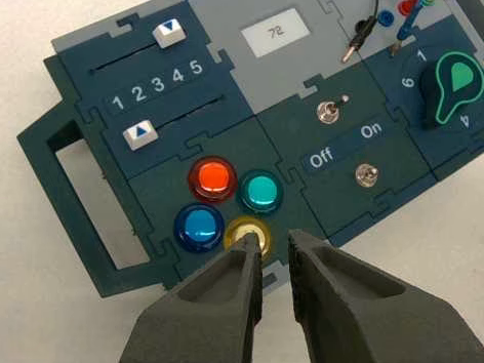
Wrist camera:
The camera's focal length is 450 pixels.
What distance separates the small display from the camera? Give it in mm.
332
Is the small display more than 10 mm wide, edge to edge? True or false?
true
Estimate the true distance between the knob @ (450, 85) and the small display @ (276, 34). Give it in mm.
134
